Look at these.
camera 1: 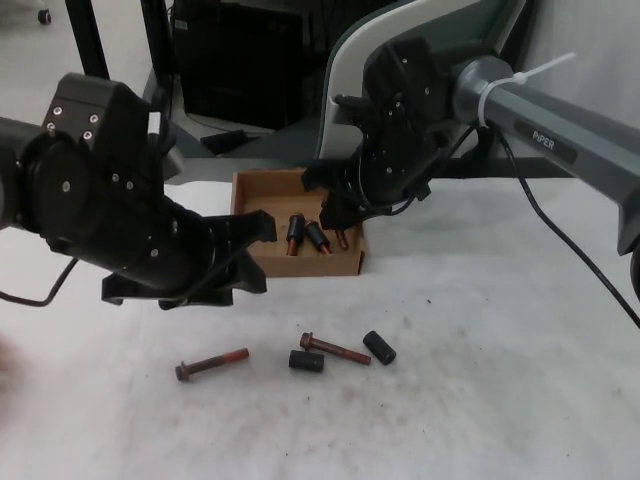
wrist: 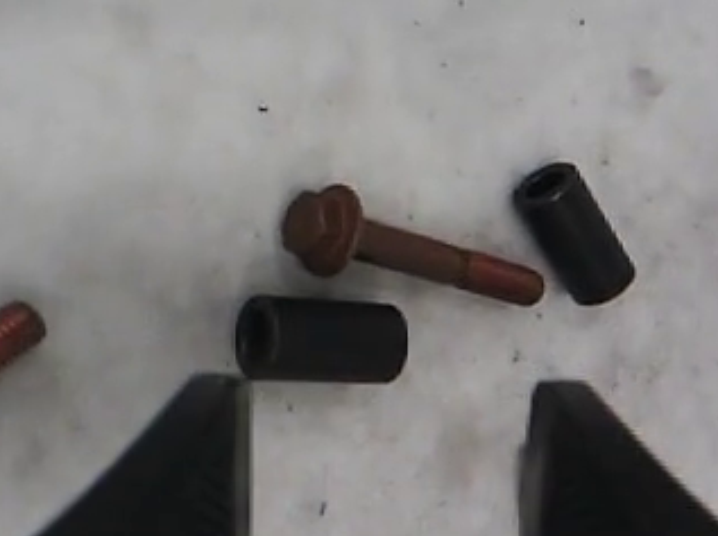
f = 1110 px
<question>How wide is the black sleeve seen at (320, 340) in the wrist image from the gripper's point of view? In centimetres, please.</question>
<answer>1.7 centimetres</answer>
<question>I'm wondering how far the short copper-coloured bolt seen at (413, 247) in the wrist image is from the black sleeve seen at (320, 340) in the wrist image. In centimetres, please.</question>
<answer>3.3 centimetres</answer>
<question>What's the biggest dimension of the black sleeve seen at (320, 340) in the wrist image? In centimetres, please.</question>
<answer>3.7 centimetres</answer>
